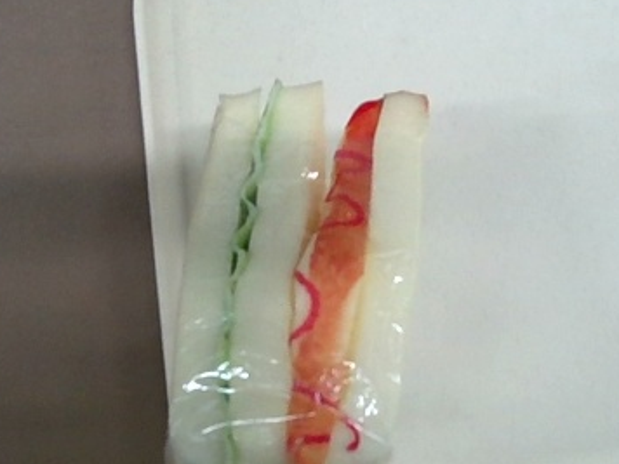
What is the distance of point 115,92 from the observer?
0.255 meters

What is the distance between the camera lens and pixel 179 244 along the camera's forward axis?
0.857ft

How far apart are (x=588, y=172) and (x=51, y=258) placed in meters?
0.209

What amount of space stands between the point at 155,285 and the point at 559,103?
169 mm

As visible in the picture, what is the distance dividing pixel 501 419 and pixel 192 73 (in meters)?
0.183

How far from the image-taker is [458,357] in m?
0.267

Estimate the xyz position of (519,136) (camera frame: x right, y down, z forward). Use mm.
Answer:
(79, -36, 248)

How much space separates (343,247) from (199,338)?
0.097 feet

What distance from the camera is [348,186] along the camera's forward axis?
0.421 ft

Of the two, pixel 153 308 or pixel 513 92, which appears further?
pixel 153 308

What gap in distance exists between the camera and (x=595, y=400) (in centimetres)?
26.8

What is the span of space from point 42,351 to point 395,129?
0.654ft

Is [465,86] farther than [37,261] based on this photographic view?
No

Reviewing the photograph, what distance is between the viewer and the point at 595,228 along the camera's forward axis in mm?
253

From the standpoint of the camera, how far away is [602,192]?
0.821 feet

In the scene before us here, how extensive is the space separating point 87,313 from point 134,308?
19mm

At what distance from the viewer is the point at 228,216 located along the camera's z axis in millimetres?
127

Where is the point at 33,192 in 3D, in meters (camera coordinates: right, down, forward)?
(-0.104, -0.015, 0.264)

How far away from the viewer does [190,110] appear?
25.2 centimetres

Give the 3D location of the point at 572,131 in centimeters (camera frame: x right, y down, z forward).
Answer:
(9.9, -3.8, 24.6)

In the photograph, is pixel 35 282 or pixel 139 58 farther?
pixel 35 282

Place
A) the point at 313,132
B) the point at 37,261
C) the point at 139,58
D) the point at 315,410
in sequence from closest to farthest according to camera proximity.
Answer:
1. the point at 315,410
2. the point at 313,132
3. the point at 139,58
4. the point at 37,261

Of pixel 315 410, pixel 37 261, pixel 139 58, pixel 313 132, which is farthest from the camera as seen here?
pixel 37 261
